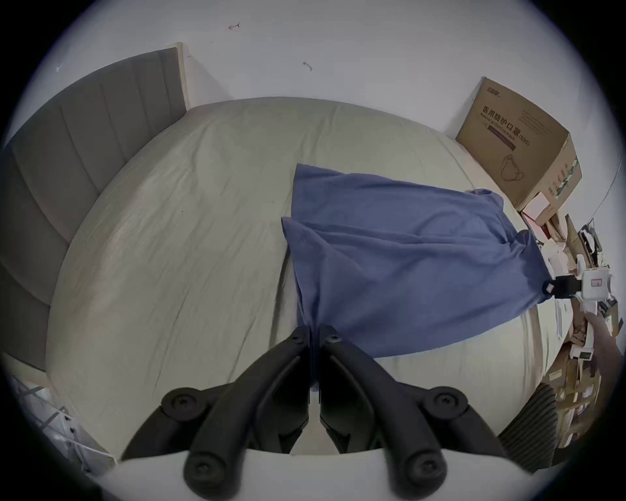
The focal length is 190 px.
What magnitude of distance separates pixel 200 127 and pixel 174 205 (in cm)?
39.4

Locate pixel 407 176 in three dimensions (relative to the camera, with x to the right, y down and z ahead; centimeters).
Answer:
(20.9, -16.6, 35.6)

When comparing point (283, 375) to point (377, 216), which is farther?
point (377, 216)

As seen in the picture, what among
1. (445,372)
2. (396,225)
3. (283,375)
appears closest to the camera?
(283,375)

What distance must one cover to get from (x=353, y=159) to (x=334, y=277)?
0.935 feet

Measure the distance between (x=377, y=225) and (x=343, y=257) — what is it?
0.085 metres

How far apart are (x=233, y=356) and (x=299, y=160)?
1.101 feet

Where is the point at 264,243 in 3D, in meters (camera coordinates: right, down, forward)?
(-0.060, -0.010, 0.225)

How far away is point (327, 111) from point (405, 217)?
54.9 centimetres

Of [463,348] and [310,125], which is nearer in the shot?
[463,348]

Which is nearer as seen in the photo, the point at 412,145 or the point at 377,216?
the point at 377,216

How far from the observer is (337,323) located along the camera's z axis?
174 millimetres

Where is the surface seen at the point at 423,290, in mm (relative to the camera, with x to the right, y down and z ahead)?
(140, 50, 206)

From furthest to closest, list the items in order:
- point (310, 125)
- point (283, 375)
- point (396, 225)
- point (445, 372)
point (310, 125) > point (396, 225) > point (445, 372) > point (283, 375)

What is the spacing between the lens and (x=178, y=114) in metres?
0.525

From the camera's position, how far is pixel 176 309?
0.548ft

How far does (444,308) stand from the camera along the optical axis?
19.7 centimetres

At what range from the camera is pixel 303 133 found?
0.407 meters

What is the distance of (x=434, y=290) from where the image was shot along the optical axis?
20.8 cm

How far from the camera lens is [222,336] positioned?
0.162 metres

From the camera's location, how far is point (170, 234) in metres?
0.216

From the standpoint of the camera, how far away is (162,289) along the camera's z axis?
0.575 feet

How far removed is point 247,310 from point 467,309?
11.45 inches
